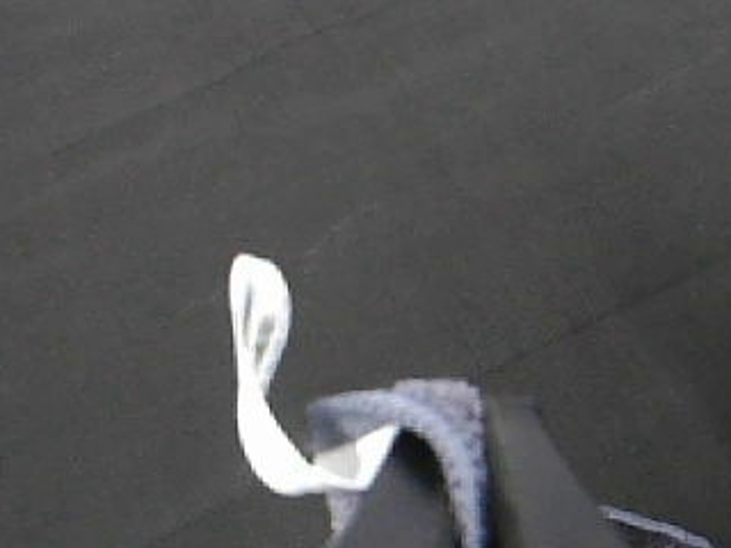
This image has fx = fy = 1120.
> Please tell me the depth of the surface at (659, 83) as seen from the camera. Use centimetres.
61.7 cm
> How much larger is the depth of the surface at (174, 224) than that of the surface at (533, 469)? Use centimetres.
56.1 cm
> I'm checking: the surface at (542, 44) further than 150 cm from the camera?
no
> Which is at less depth: the surface at (718, 448) or the surface at (293, 174)?
the surface at (718, 448)
> Quick one: depth of the surface at (645, 268)? Use centimetres.
54.1 cm
